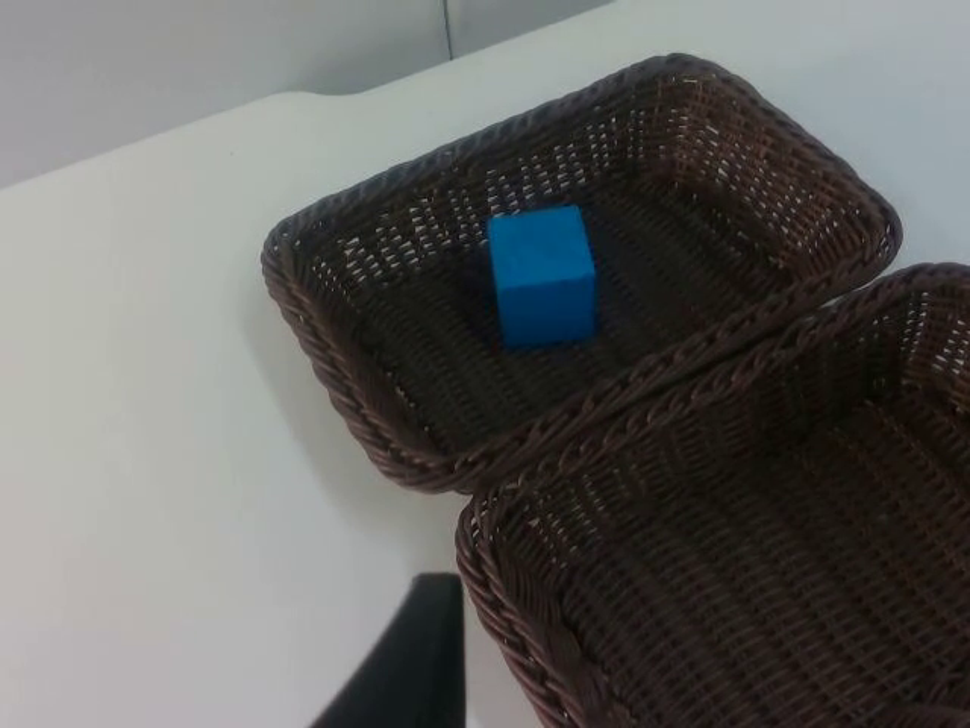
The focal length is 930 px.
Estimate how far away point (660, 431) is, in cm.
42.5
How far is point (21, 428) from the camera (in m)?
0.511
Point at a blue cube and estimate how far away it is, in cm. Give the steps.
Pixel: (544, 273)
Endpoints: (535, 211), (554, 345)
Size in pixels = sqrt((554 - 535)^2 + (345 - 211)^2) = 135 px
Physical size ≈ 7.1 cm
Distance = focal length * physical size / size in pixels = 930 * 7.1 / 135 = 48.9 cm
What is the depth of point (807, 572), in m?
0.427
